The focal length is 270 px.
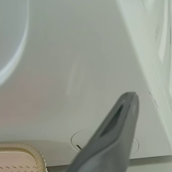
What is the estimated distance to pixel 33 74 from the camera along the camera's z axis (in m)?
0.346

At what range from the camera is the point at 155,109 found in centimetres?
35.7

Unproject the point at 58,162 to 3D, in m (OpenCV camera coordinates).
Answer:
(-0.046, 0.130, 0.499)

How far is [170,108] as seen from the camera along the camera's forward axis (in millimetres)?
439

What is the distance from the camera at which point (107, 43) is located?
0.964 feet

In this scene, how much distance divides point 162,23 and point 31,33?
0.921 ft

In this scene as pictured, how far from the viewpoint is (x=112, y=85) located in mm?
337

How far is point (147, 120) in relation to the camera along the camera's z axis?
374mm

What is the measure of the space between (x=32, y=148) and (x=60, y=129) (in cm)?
4.4

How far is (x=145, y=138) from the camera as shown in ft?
1.329

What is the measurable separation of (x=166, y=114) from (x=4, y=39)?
0.758 feet

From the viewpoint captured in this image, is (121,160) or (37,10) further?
(37,10)

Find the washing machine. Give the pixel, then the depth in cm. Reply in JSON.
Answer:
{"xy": [76, 15], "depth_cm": 27.8}

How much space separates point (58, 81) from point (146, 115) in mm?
119

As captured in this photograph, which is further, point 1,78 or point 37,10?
point 1,78

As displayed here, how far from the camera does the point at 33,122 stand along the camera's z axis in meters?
0.419

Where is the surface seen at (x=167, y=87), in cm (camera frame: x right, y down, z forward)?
(12.9, 0.1, 43.8)

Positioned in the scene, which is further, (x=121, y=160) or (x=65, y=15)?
(x=65, y=15)
